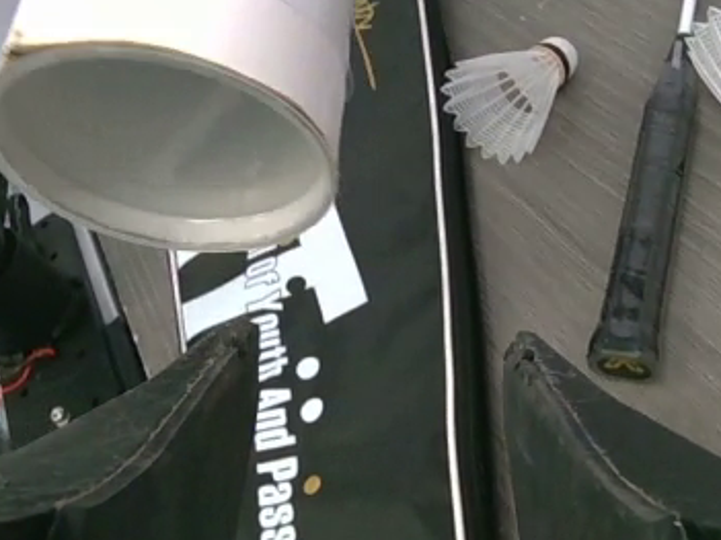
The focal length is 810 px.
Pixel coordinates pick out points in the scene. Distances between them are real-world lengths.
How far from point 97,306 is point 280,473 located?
7.95 inches

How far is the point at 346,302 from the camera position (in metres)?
0.409

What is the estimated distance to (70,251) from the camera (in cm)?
54.7

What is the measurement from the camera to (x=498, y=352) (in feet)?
1.233

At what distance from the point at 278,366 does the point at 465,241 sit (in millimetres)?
113

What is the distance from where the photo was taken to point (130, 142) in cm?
16.3

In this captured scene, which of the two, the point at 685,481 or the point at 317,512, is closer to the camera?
the point at 685,481

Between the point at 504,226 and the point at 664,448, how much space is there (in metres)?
0.334

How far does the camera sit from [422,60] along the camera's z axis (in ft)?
1.618

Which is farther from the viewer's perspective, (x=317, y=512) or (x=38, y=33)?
(x=317, y=512)

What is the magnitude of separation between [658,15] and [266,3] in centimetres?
39.1

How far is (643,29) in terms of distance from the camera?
46.2cm

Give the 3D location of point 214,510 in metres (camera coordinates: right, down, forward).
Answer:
(-0.020, 0.033, 0.113)

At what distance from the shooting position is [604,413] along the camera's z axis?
101 mm

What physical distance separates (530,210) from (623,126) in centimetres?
7.0

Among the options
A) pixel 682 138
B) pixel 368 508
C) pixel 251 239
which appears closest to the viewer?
pixel 251 239

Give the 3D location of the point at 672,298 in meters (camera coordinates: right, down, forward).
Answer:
(0.140, 0.013, 0.355)

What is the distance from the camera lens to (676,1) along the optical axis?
465 millimetres

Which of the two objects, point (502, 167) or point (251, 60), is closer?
point (251, 60)

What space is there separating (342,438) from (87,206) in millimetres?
218

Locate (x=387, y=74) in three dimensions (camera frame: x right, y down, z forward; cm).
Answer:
(1.7, -12.3, 50.4)

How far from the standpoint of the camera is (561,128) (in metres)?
0.442

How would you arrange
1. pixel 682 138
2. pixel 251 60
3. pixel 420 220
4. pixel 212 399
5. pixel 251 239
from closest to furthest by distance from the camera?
pixel 212 399
pixel 251 60
pixel 251 239
pixel 682 138
pixel 420 220
